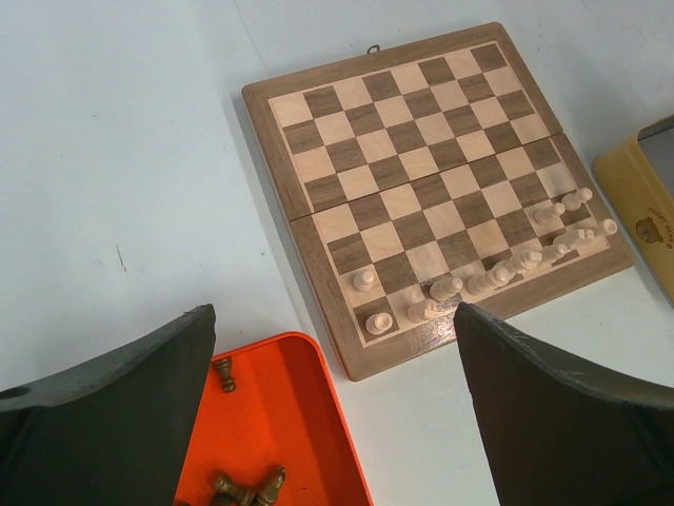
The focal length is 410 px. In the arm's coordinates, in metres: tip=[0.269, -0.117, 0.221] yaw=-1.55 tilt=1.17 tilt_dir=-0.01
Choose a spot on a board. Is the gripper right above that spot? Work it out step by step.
Board: pixel (415, 157)
Where the gripper would land: (319, 341)
Gap right in the image ≈ 0.089 m
Gap up in the image ≈ 0.169 m
Image right, in the arm's axes = (cos(yaw), sin(yaw)) = (cos(-1.55), sin(-1.55)) = (0.021, -1.000)
Image up, in the arm's axes = (-sin(yaw), cos(yaw)) = (1.000, 0.021)
Move = gap right × image right + gap up × image up = 0.089 × (0.021, -1.000) + 0.169 × (1.000, 0.021) = (0.171, -0.085) m
New position = tip + move = (0.269, -0.117) + (0.171, -0.085) = (0.440, -0.202) m
Length of the move = √(0.171² + (-0.085)²) = 0.191 m
Lined up (within 0.02 m)? 0.191 ≥ 0.02, so no
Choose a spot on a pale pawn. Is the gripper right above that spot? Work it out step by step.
Pale pawn: pixel (448, 287)
Where the gripper would land: (319, 341)
Gap right in the image ≈ 0.104 m
Gap up in the image ≈ 0.045 m
Image right, in the arm's axes = (cos(yaw), sin(yaw)) = (cos(-1.55), sin(-1.55)) = (0.021, -1.000)
Image up, in the arm's axes = (-sin(yaw), cos(yaw)) = (1.000, 0.021)
Move = gap right × image right + gap up × image up = 0.104 × (0.021, -1.000) + 0.045 × (1.000, 0.021) = (0.047, -0.103) m
New position = tip + move = (0.269, -0.117) + (0.047, -0.103) = (0.316, -0.220) m
Length of the move = √(0.047² + (-0.103)²) = 0.113 m
Lined up (within 0.02 m)? 0.113 ≥ 0.02, so no
